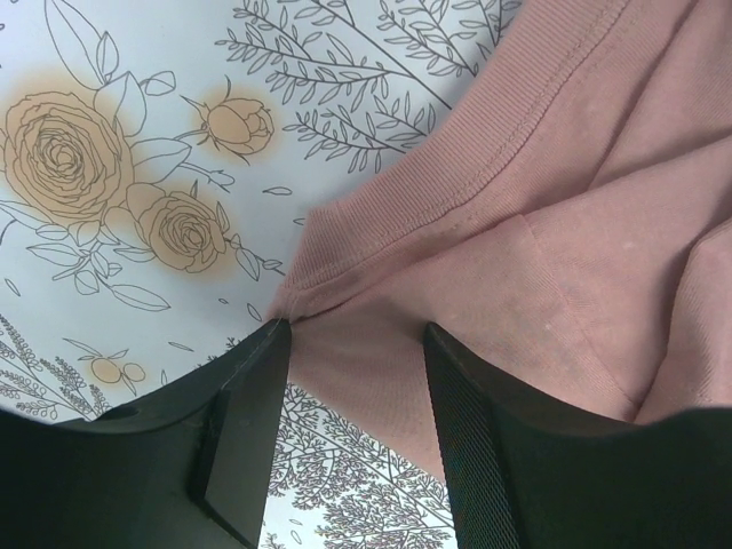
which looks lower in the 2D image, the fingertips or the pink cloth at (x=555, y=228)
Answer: The fingertips are lower in the 2D image.
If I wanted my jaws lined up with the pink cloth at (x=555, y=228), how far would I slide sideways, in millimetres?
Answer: Something like 60 mm right.
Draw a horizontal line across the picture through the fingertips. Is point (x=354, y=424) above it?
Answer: No.
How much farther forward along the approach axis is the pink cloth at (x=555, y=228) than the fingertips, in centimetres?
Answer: Around 1.5 cm to go.
